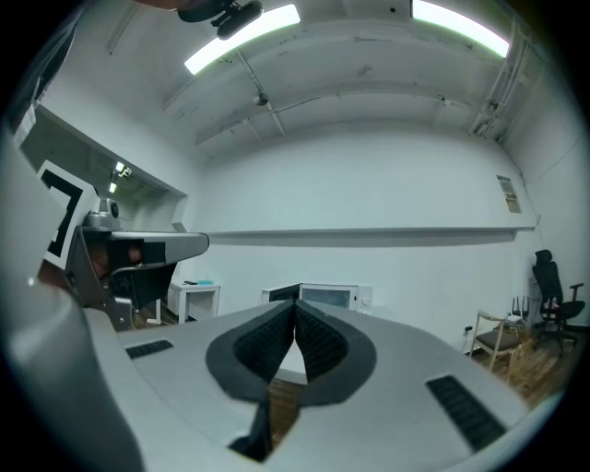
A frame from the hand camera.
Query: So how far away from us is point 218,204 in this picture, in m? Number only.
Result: 1.79
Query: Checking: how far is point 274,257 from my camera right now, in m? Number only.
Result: 1.47
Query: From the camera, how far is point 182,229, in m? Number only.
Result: 1.84
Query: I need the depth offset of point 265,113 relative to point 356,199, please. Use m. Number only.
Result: 0.20
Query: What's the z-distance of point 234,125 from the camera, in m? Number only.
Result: 1.59
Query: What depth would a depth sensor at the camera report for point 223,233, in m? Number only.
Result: 1.74
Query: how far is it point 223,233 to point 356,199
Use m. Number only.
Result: 1.65
